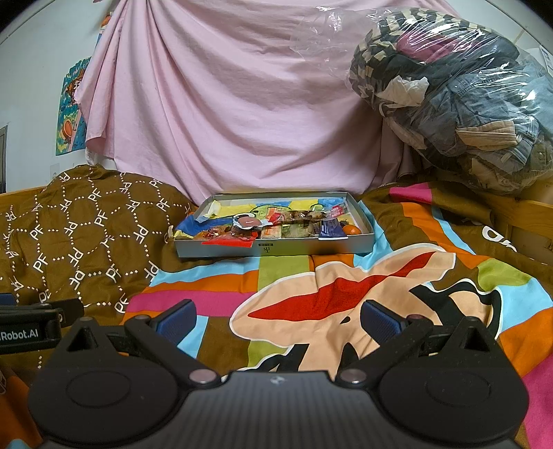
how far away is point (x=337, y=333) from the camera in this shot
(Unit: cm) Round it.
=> Approx. 28 centimeters.
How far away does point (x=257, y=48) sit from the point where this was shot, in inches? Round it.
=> Approx. 24 inches.
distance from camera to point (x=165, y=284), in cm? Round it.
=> Approx. 40 centimeters.
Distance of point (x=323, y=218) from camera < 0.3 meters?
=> Nope.
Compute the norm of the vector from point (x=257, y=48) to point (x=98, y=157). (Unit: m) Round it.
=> Approx. 0.60 meters.
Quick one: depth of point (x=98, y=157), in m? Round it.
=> Approx. 0.65 meters.
